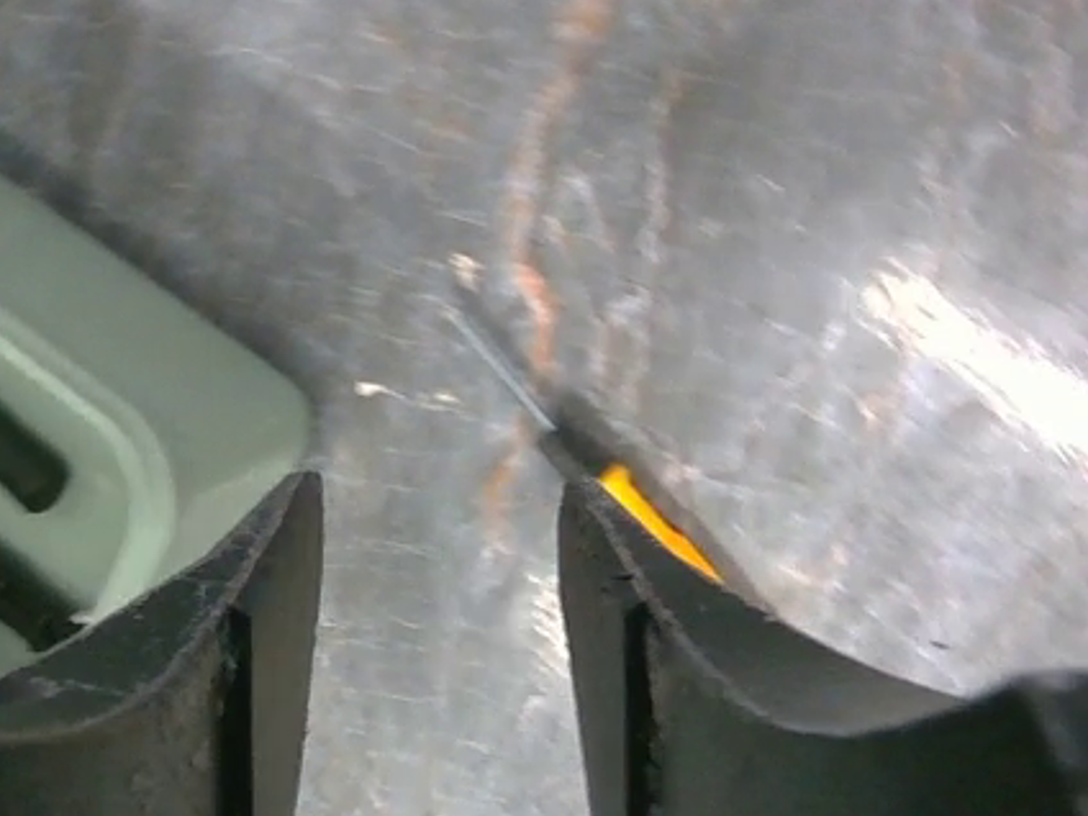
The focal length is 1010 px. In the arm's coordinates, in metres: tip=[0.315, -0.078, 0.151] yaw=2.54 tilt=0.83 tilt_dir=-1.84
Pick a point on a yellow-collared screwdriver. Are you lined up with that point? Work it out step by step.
Yellow-collared screwdriver: pixel (568, 458)
Going straight down, the gripper lands at: (611, 391)
Offset right in the picture ≈ -0.011 m
Offset up in the picture ≈ -0.018 m
Picture right, in the arm's axes = (cos(yaw), sin(yaw)) = (cos(2.54), sin(2.54)) = (-0.824, 0.566)
Picture up, in the arm's axes = (-sin(yaw), cos(yaw)) = (-0.566, -0.824)
Move = offset right × picture right + offset up × picture up = -0.011 × (-0.824, 0.566) + (-0.018) × (-0.566, -0.824) = (0.019, 0.009) m
Target = tip + move = (0.315, -0.078) + (0.019, 0.009) = (0.334, -0.069) m
Length of the move = √(0.019² + 0.009²) = 0.021 m
Lined up (within 0.02 m)? 0.021 ≥ 0.02, so no
